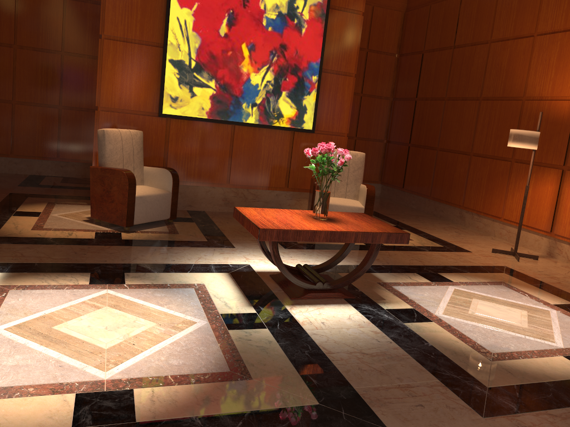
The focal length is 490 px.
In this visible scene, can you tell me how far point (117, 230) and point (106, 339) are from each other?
93.8 inches

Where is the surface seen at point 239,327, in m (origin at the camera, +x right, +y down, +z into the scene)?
(-0.27, 0.80, 2.96)

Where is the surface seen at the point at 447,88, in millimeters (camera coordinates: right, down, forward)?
(2582, -1669, 7823)

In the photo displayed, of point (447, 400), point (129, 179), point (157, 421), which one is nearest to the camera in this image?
point (157, 421)

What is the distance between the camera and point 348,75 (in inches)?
259

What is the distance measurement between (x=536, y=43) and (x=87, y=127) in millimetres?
6446

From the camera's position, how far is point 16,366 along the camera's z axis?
227 centimetres

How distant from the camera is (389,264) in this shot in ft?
15.6

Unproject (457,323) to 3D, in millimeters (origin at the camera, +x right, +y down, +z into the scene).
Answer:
(1191, 900, 3410)

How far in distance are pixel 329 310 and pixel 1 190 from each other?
4.76 metres

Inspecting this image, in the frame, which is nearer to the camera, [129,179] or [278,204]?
[129,179]

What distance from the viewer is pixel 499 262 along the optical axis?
5310mm

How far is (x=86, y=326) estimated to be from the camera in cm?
274

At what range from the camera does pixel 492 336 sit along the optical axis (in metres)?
3.25

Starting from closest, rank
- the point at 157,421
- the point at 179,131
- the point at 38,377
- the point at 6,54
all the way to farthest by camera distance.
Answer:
the point at 157,421
the point at 38,377
the point at 179,131
the point at 6,54

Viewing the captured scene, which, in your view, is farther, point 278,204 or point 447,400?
point 278,204

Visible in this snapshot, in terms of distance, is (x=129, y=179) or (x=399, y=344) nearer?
(x=399, y=344)

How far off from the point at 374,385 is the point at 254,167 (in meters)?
4.19

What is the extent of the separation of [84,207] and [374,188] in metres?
3.38

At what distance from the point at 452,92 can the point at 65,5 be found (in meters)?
5.98

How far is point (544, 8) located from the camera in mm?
6123

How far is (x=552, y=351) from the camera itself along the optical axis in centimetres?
313

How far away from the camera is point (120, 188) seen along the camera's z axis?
4828mm
